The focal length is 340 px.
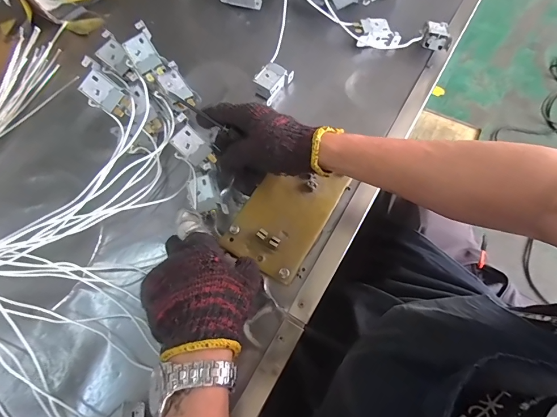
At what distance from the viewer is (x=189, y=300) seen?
0.976 feet

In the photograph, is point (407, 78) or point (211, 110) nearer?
point (211, 110)

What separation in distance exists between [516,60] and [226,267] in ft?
5.383

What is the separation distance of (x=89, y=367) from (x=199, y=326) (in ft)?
0.626

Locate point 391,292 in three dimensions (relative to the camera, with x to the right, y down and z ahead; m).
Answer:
(0.158, 0.119, 0.485)

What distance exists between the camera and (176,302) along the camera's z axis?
300 mm

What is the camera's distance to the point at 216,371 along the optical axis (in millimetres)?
262

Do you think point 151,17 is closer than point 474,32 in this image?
Yes

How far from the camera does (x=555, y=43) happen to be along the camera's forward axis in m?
1.461

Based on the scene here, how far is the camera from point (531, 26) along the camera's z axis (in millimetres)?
1519

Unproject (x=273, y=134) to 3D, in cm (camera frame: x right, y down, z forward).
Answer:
(-0.5, -7.8, 36.5)

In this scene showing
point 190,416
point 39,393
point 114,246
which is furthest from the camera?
point 114,246

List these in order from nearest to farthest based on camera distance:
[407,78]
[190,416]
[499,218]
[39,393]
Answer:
[190,416] → [499,218] → [39,393] → [407,78]

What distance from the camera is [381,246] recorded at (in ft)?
1.775

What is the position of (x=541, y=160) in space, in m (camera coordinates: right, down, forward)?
(0.219, -0.040, 0.287)

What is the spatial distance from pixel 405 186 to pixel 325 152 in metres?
0.088

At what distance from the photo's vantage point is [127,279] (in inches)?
15.68

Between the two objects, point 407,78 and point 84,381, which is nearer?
point 84,381

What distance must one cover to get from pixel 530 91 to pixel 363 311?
141.6cm

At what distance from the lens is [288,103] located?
51.3 cm

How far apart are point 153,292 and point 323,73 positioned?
39.6 cm

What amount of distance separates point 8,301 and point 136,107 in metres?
0.262

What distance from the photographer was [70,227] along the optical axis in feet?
1.301
